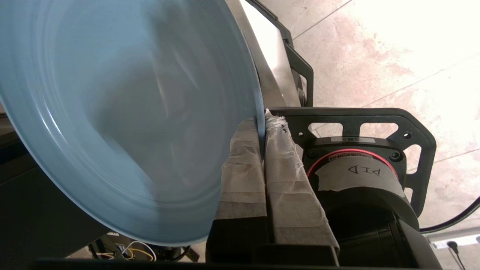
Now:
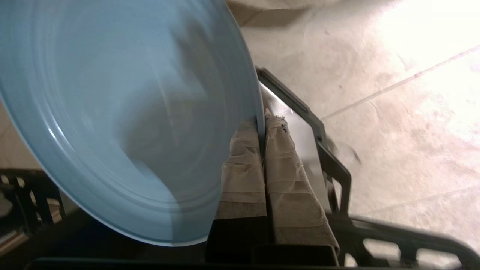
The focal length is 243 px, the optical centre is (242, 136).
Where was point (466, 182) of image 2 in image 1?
[405, 80]
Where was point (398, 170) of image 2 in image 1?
[355, 77]
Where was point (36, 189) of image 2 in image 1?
hidden
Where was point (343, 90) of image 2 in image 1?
[307, 11]
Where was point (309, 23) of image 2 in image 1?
out of view
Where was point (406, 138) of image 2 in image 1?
[359, 48]
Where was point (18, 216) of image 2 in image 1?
hidden
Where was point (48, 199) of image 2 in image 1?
hidden
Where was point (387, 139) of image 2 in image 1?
[345, 51]
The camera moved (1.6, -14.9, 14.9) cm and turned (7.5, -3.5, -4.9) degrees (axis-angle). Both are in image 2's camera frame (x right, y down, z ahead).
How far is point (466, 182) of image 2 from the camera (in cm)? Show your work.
Match in image 1: (405, 80)
Lens distortion: small
Without the rotation = (405, 80) rotated by (-7.5, 3.5, 4.9) degrees = (427, 126)
Disparity in y = 126 - 182 = -56 px
Pixels from centre = 126 - 136 = -10 px
Depth = (focal length * move down - pixels from centre * move ahead) / disparity = (243 * (-14.9) - (-10) * 14.9) / (-56) = (-3620.7 - (-149)) / (-56) = -3471.7 / (-56) = 62.0 cm
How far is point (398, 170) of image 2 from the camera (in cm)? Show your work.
Match in image 1: (355, 77)
Lens distortion: small
Without the rotation = (355, 77) rotated by (-7.5, 3.5, 4.9) degrees = (374, 119)
Disparity in y = 119 - 170 = -51 px
Pixels from centre = 119 - 136 = -17 px
Depth = (focal length * move down - pixels from centre * move ahead) / disparity = (243 * (-14.9) - (-17) * 14.9) / (-51) = (-3620.7 - (-253.3)) / (-51) = -3367.4 / (-51) = 66.0 cm
